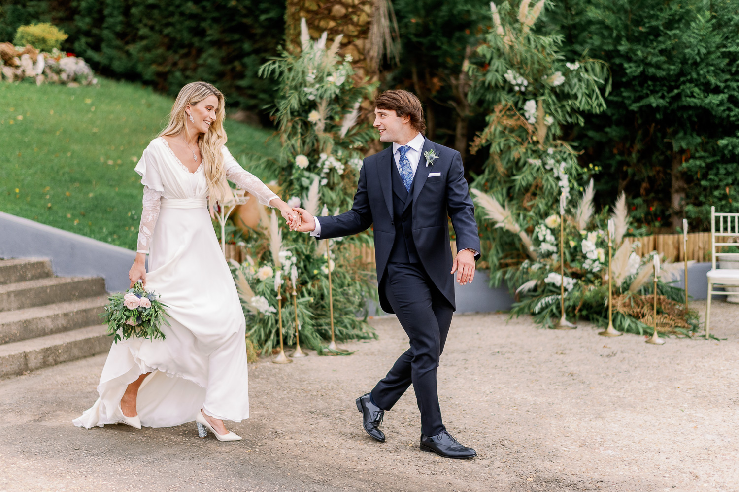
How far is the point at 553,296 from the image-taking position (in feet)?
22.0

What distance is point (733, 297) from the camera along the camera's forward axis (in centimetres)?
761

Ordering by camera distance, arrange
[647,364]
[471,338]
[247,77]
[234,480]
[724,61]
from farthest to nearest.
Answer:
[247,77]
[724,61]
[471,338]
[647,364]
[234,480]

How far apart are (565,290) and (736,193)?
299 cm

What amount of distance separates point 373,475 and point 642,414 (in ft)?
6.14

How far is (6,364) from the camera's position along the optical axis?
15.4ft

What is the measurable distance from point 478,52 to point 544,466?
5.11m

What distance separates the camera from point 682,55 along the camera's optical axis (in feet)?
25.3

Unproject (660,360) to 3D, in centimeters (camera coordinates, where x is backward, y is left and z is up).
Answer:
(-530, -229, -90)

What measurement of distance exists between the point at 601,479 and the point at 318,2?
596 cm

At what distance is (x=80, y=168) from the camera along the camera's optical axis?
350 inches

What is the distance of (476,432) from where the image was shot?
3865mm

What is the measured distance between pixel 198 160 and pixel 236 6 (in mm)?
10502

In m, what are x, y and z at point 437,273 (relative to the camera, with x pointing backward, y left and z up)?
(-3.51, -0.35, -0.14)

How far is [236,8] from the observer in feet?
43.1

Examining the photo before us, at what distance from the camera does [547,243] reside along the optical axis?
6691 millimetres

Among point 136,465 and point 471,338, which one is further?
point 471,338

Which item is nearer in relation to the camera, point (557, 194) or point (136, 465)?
point (136, 465)

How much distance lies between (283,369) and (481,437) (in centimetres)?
190

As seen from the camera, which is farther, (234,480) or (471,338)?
(471,338)

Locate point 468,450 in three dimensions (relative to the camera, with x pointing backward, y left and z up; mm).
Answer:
(-3480, -511, -1056)

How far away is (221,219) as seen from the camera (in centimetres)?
525

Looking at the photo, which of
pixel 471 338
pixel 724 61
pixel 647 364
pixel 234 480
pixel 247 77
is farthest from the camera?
pixel 247 77
